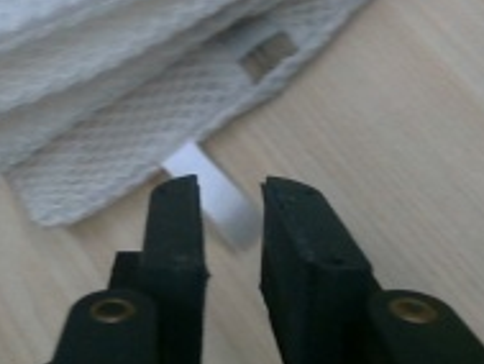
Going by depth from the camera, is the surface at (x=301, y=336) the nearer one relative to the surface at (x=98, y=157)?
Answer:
yes
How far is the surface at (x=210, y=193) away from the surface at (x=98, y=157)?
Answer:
~1.3 in
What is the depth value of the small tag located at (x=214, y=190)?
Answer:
~5.9 in
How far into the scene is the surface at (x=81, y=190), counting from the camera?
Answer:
~5.8 in
